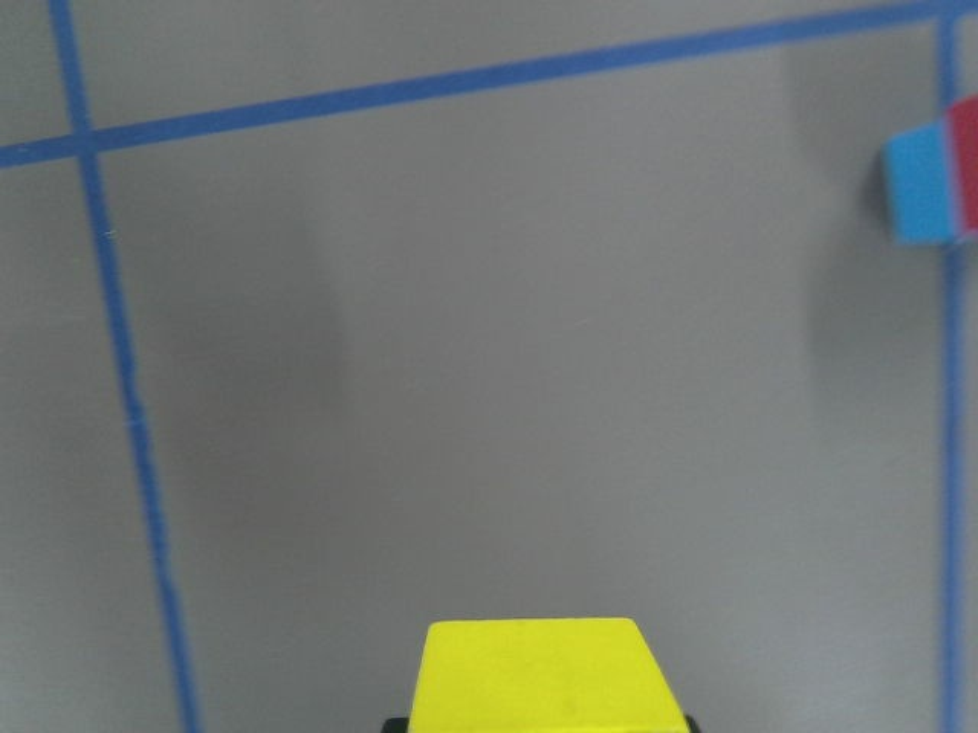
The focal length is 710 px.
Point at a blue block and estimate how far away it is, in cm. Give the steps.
Pixel: (919, 156)
Endpoints: (915, 129), (927, 243)
Span in the image = √((927 - 915)² + (243 - 129)²) = 115 px
Real span ≈ 5.0 cm
Depth = focal length · real span / span in the image = 710 · 5.0 / 115 = 30.9 cm
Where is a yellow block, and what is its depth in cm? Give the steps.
Pixel: (561, 694)
Endpoints: (419, 675), (662, 675)
Span in the image = 662 - 419 = 243 px
Real span ≈ 4.9 cm
Depth = focal length · real span / span in the image = 710 · 4.9 / 243 = 14.3 cm
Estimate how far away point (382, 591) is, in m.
0.369
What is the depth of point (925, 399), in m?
0.346
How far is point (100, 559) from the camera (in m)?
0.372
